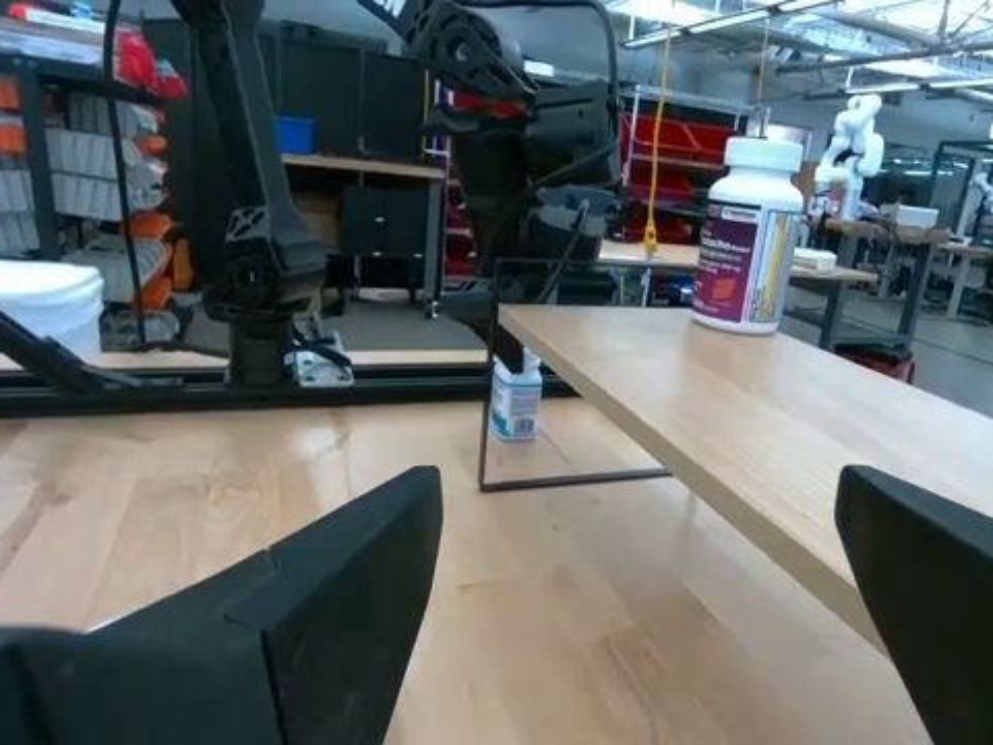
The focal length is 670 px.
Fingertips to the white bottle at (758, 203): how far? 15.0 inches.
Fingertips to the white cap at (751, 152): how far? 15.5 inches.
